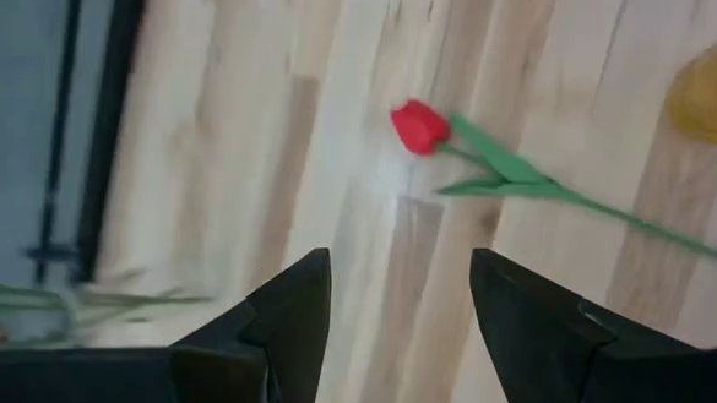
Report the depth value at the point at (x=662, y=53). Use a full sentence. The range from the camera to the point at (x=662, y=53) is 10.9 inches.
Give me the direct distance from the point at (x=602, y=255) to the point at (x=185, y=85). Use a full sentence. A straight line from the point at (x=602, y=255) to the point at (x=185, y=85) would be 16.1 inches long.
What distance separates the point at (x=602, y=255) from the camera? Use a full sentence. The point at (x=602, y=255) sits 11.4 inches from the camera.
If you measured from the camera, would the point at (x=614, y=278) or the point at (x=308, y=387) be closer? Use a full sentence. In this photo, of the point at (x=614, y=278) and the point at (x=308, y=387), the one closer to the camera is the point at (x=308, y=387).
Find the depth of the point at (x=185, y=85). Use a full sentence. Looking through the camera, the point at (x=185, y=85) is about 16.0 inches away.
How far apart are the point at (x=662, y=53) and the point at (x=527, y=392) in real space, point to point? Use a full sentence. From the point at (x=662, y=53) to the point at (x=527, y=392) it is 12.1 inches.
Which is closer to where the photo was taken from, the point at (x=405, y=233) or the point at (x=527, y=392)? Use a full sentence. Comparing the point at (x=405, y=233) and the point at (x=527, y=392), the smaller distance from the camera belongs to the point at (x=527, y=392).
Taking depth into account, what's the distance between the point at (x=614, y=278) and the point at (x=405, y=233)? Reply in plain English. Straight-line distance, the point at (x=614, y=278) to the point at (x=405, y=233): 6.3 inches.
